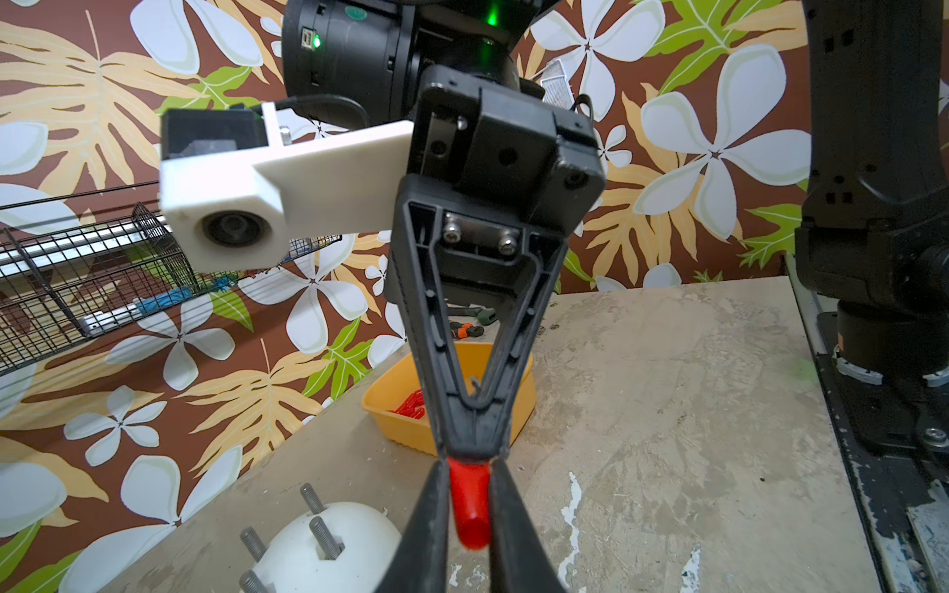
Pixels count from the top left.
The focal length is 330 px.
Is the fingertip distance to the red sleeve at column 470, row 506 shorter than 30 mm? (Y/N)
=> Y.
